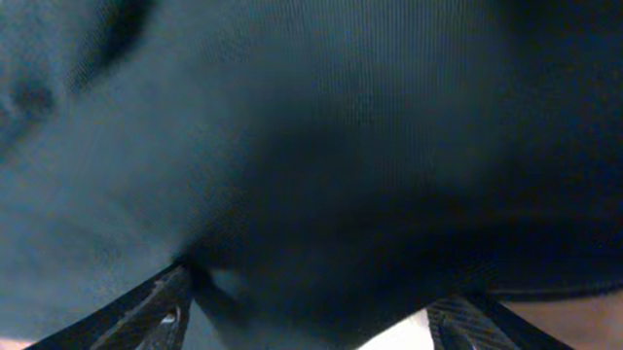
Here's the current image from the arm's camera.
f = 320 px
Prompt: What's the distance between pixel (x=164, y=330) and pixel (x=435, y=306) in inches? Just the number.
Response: 2.9

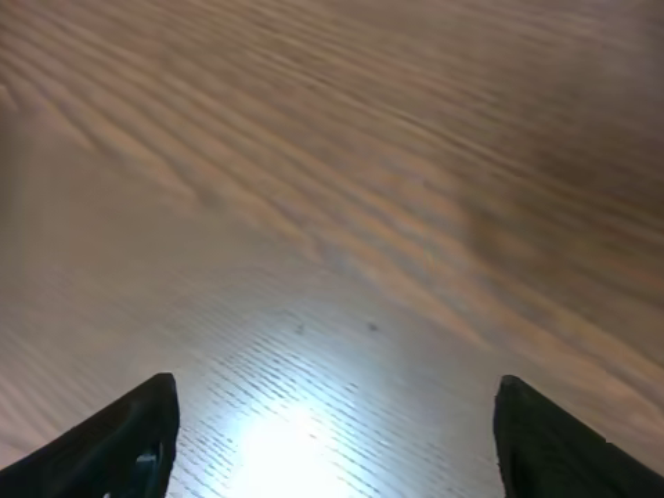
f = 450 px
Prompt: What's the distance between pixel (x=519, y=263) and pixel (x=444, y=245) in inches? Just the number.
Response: 1.4

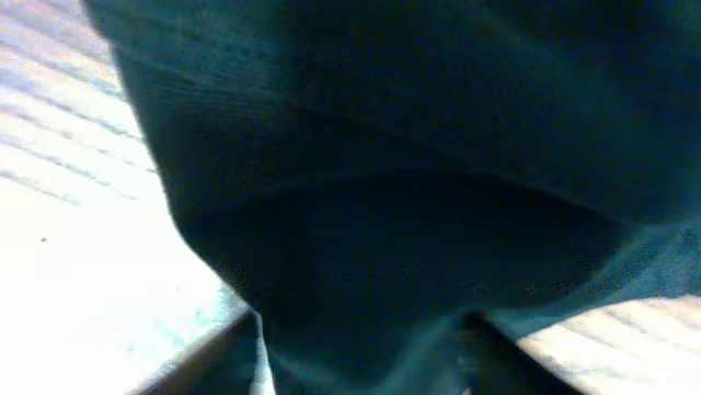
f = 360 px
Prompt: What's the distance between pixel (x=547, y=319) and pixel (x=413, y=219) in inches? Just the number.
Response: 2.3

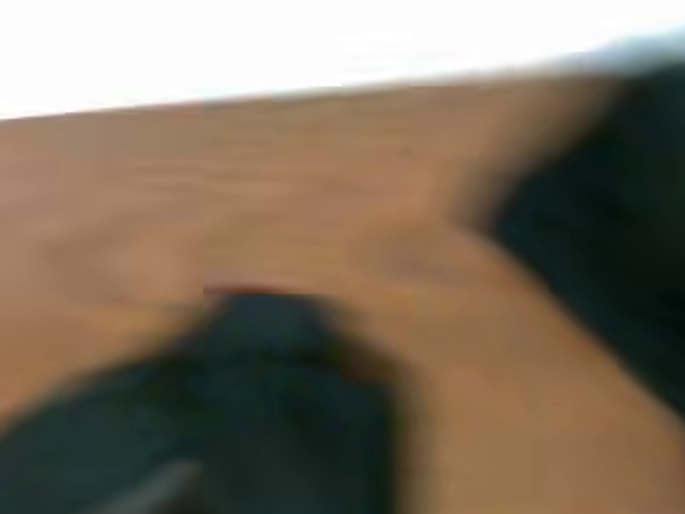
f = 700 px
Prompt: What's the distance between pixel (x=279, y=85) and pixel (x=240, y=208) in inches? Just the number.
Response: 3.1

